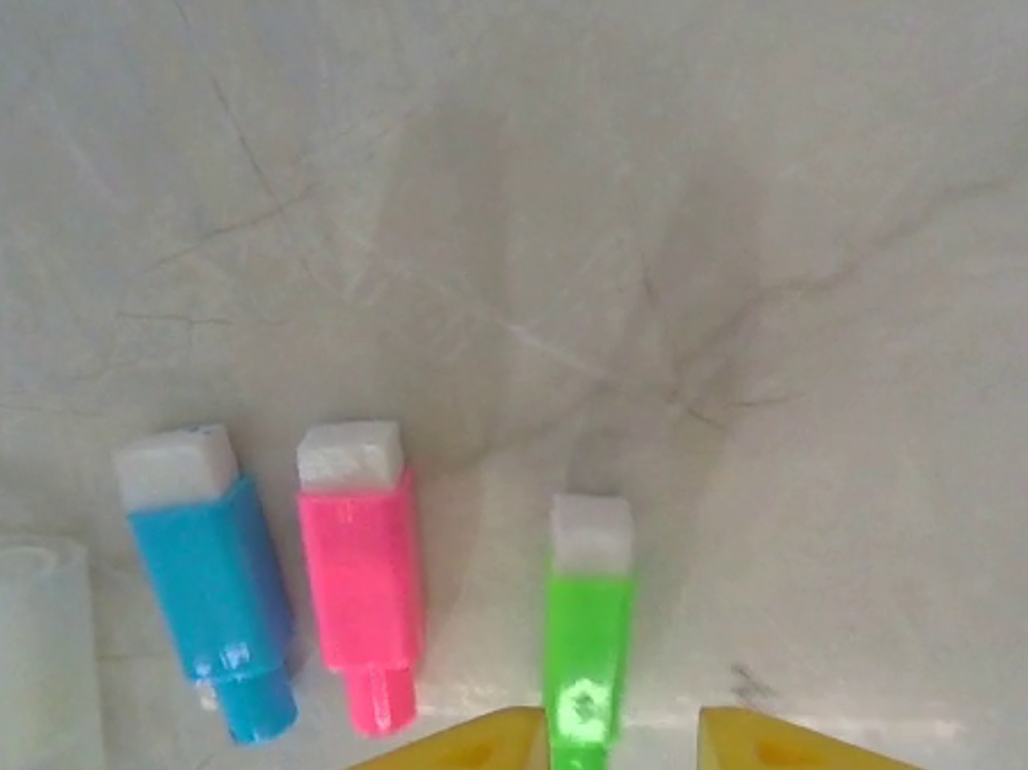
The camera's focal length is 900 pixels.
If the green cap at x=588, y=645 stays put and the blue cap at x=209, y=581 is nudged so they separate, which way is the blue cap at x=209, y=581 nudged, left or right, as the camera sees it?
left
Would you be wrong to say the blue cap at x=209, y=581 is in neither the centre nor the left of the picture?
yes
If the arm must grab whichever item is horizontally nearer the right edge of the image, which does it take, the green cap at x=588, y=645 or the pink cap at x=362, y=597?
the green cap
